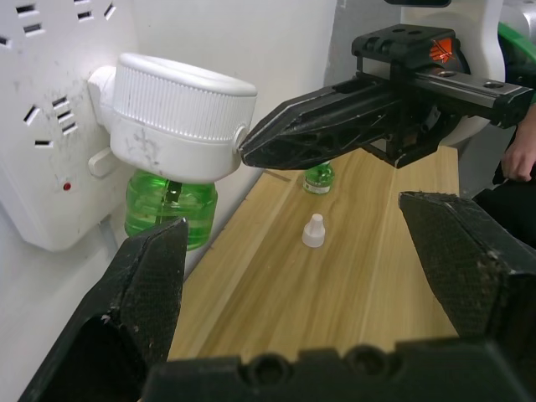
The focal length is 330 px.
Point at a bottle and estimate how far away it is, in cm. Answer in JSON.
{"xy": [319, 177], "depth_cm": 50.4}
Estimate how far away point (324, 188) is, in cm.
50.8
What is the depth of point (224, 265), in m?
0.401
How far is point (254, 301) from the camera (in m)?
0.369
